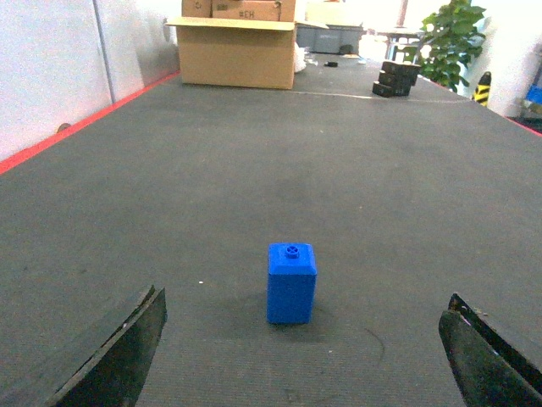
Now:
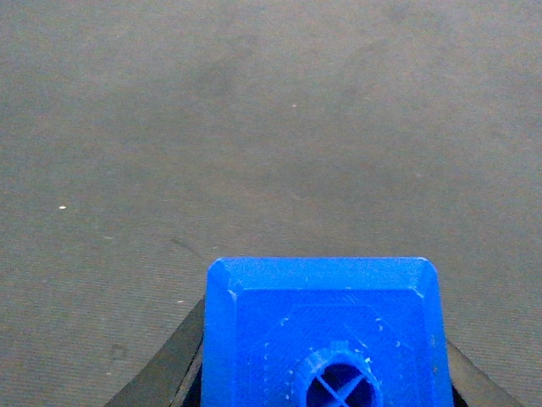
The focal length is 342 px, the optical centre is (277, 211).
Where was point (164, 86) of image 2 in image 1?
[252, 195]
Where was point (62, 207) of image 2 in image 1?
[200, 282]
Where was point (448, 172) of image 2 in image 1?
[500, 249]
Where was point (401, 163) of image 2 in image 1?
[461, 244]
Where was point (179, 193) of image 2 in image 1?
hidden
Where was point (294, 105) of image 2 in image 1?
[360, 207]
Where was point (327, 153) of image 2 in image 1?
[401, 239]
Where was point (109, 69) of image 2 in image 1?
[202, 184]
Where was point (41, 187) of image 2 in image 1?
[179, 267]
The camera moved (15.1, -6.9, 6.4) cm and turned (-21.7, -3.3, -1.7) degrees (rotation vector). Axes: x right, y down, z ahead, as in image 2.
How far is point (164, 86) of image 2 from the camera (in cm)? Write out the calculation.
Match in image 1: (252, 195)
Lens distortion: small
Corrected for the turn = (252, 195) rotated by (21.7, 3.3, 1.7) degrees = (273, 56)
Parallax in x = 273 − 164 = 109 px
Pixels from centre = 273 − 277 = -4 px
Depth = (focal length × move right − pixels from centre × move ahead) / parallax = (342 × 15.1 − (-4) × 6.4) / 109 = (5164.2 − (-25.6)) / 109 = 5189.8 / 109 = 47.6 cm
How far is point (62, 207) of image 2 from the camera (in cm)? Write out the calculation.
Match in image 1: (200, 282)
Lens distortion: small
Corrected for the turn = (200, 282) rotated by (21.7, 3.3, 1.7) degrees = (221, 149)
Parallax in x = 221 − 62 = 159 px
Pixels from centre = 221 − 277 = -56 px
Depth = (focal length × move right − pixels from centre × move ahead) / parallax = (342 × 15.1 − (-56) × 6.4) / 159 = (5164.2 − (-358.4)) / 159 = 5522.6 / 159 = 34.7 cm
